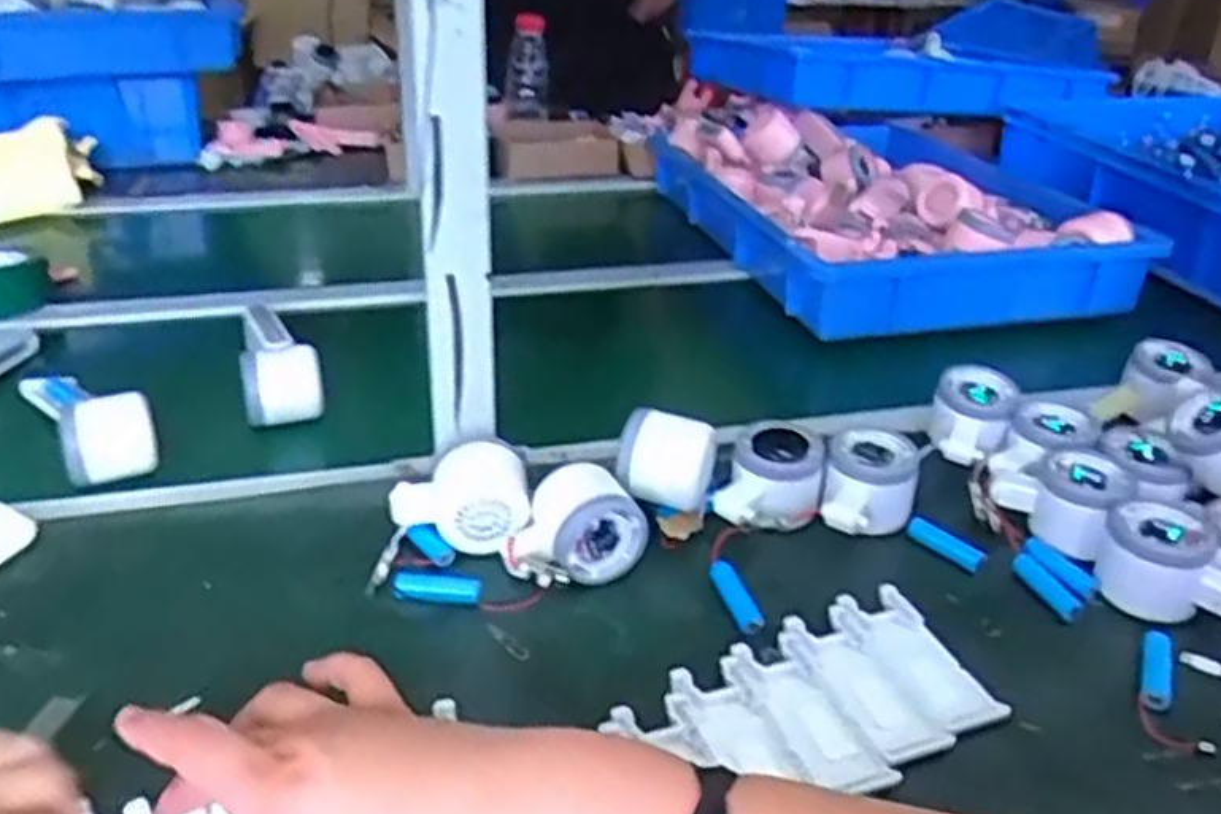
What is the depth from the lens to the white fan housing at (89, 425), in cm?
73.4
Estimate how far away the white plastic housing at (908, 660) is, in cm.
54.3
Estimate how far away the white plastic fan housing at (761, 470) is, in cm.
66.1
